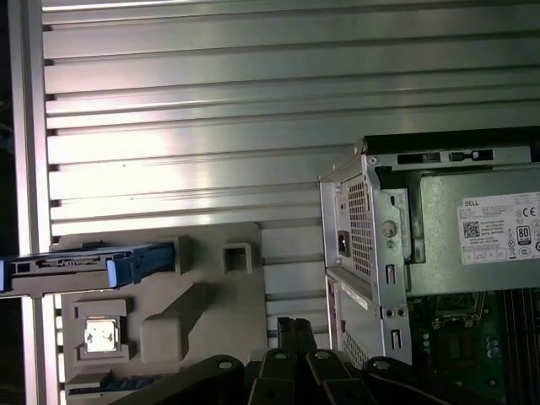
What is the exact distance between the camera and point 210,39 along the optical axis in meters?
0.376

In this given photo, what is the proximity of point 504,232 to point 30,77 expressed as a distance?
478 millimetres

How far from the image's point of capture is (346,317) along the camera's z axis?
0.924ft

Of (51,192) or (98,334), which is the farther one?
(51,192)

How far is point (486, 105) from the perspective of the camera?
0.380m

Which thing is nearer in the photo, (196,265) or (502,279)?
(502,279)

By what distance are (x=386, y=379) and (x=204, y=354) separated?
0.299 m

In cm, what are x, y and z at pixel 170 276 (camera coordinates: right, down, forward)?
(-10.7, 7.5, 35.7)

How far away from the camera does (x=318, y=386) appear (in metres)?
0.093

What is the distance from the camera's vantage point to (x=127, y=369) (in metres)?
0.351

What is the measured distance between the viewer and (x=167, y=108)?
37.2cm

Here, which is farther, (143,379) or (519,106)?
(519,106)

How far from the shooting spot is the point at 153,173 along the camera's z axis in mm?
369

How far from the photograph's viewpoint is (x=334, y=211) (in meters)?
0.355

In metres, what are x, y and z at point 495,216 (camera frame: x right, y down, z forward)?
(0.146, 0.006, 0.213)

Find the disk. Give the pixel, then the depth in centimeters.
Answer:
(83, 266), 21.1 centimeters

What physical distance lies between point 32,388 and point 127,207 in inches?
8.61

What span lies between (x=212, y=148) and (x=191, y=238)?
0.102 m
